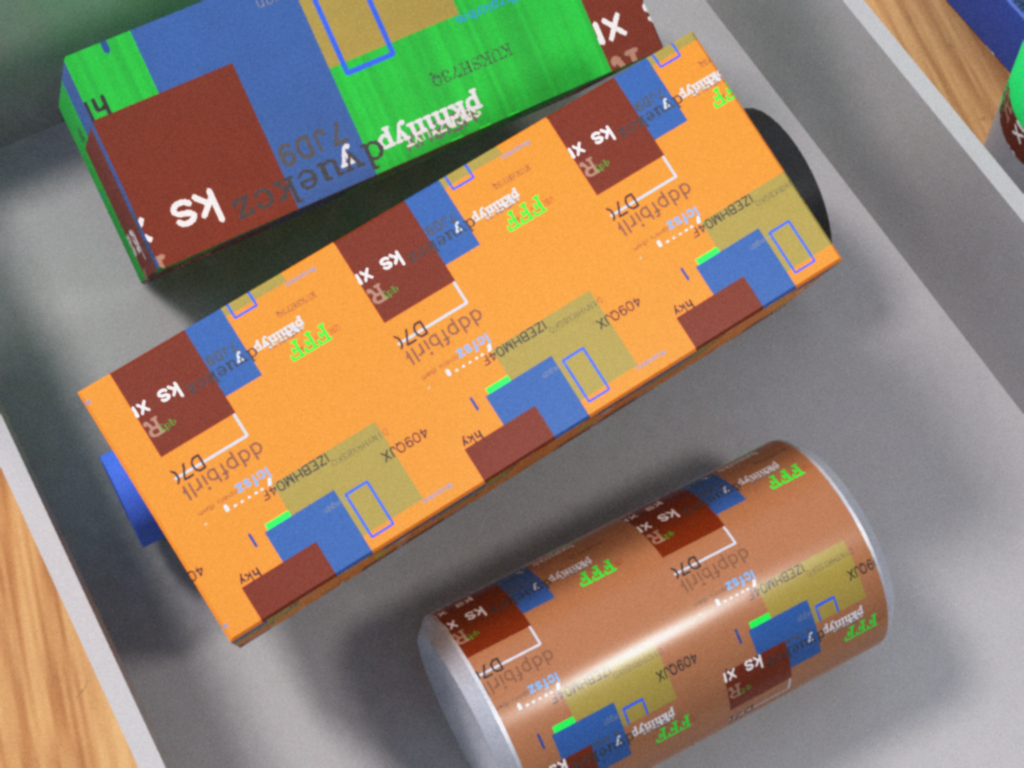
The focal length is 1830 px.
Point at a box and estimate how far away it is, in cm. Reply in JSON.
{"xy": [313, 103], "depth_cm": 53.7}
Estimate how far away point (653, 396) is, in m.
0.59
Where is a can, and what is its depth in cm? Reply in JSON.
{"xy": [664, 620], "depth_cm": 48.8}
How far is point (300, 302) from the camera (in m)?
0.47
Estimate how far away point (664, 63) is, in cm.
48.7
